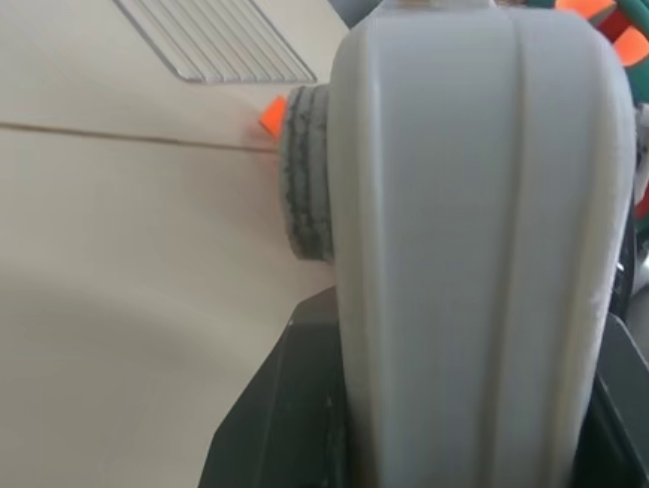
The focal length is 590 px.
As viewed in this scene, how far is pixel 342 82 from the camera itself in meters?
0.06

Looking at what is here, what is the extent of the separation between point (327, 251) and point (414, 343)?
0.01 metres

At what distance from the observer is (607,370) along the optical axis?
0.202 feet

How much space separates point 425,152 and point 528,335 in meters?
0.02

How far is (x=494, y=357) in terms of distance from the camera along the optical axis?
0.182ft

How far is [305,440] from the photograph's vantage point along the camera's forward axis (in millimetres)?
56

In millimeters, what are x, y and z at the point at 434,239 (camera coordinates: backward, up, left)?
(-55, 0, -10)

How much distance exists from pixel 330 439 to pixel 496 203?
0.090 feet

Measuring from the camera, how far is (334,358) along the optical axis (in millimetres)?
67

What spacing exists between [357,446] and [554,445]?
2.0cm

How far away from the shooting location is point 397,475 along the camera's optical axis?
0.06 metres

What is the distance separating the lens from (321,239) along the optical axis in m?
0.06

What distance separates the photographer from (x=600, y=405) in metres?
0.06

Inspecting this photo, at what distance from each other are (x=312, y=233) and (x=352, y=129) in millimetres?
13

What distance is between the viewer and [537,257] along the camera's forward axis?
2.13 inches

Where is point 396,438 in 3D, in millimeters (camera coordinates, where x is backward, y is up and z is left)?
(-58, -19, -7)

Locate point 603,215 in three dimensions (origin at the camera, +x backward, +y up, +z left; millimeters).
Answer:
(-53, 3, -26)
